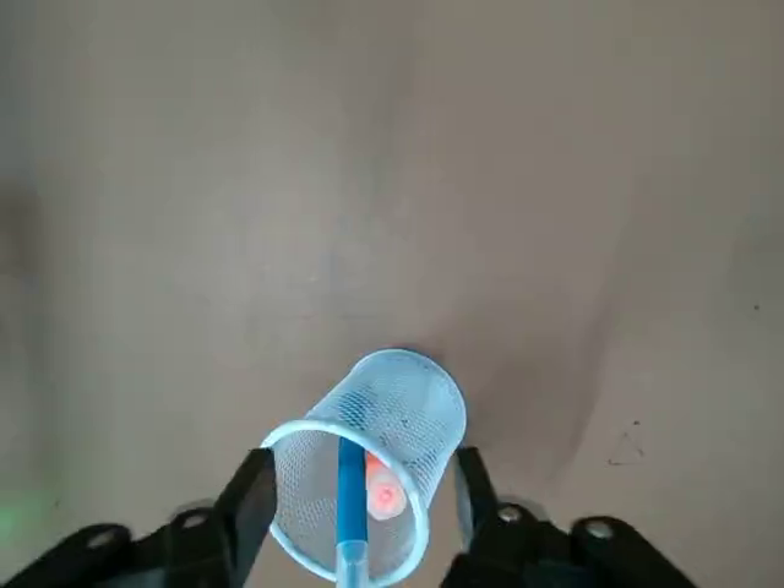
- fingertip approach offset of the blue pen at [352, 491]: 6 cm
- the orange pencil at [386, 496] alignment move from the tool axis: 0 cm to the right, 5 cm down
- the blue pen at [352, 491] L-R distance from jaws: 1 cm to the left
